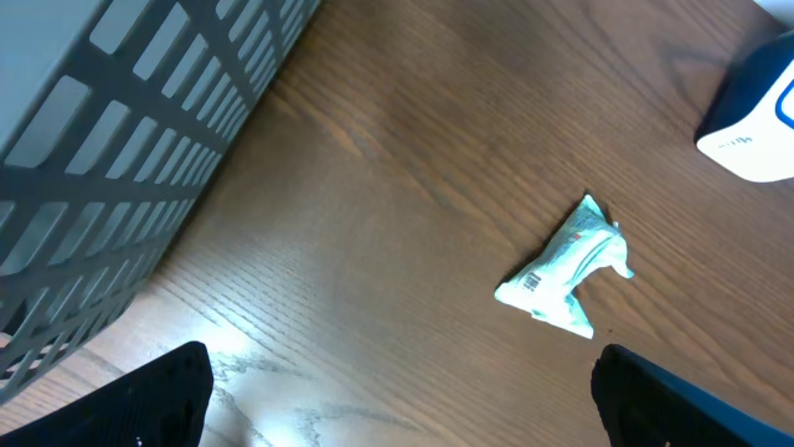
Are my finger tips less than 18 centimeters off from the grey slatted basket at pixel (114, 148)? Yes or no? Answer: Yes
